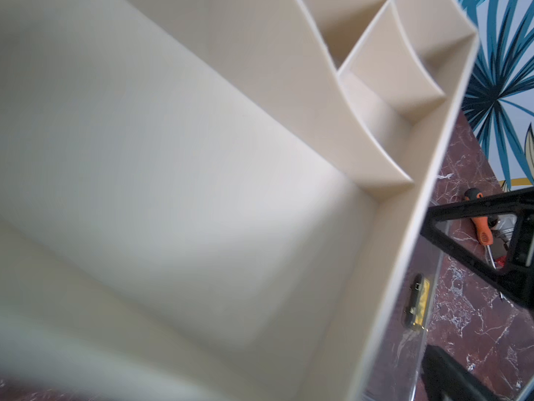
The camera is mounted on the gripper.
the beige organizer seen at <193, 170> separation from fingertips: 79 mm
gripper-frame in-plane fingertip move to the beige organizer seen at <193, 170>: 41 mm to the left, 60 mm up
